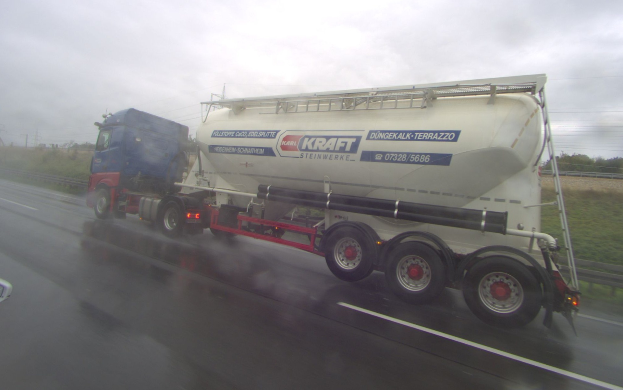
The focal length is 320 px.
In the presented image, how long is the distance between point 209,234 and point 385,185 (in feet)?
15.7

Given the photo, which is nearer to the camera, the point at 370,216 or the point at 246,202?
the point at 370,216

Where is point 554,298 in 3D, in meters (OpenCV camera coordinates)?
(3.52, 1.32, 4.66)

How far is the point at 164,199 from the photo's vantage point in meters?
10.4

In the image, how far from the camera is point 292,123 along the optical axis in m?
7.15

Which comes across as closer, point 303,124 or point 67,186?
point 303,124

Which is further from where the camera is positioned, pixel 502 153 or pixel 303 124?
pixel 303 124

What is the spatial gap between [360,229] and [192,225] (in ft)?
15.8

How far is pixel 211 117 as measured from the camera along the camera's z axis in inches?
340

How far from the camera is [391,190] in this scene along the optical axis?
598 cm

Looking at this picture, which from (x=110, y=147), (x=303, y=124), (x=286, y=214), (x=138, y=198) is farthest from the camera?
(x=110, y=147)

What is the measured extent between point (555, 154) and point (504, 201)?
935mm

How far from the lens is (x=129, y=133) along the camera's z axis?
34.1 feet

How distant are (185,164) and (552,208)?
423 inches

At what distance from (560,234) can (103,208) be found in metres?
12.5

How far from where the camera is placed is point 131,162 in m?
10.2

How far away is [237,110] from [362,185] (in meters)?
4.16

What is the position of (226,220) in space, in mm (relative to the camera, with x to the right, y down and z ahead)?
(-2311, 422, 8556)

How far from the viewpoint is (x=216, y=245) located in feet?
27.3

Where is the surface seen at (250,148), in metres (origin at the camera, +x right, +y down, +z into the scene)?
(-1.49, -1.26, 7.60)

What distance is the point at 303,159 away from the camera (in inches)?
272

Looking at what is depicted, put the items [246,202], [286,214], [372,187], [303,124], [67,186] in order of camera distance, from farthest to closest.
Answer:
[67,186] > [246,202] > [286,214] > [303,124] > [372,187]

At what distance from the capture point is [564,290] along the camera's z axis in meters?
4.60
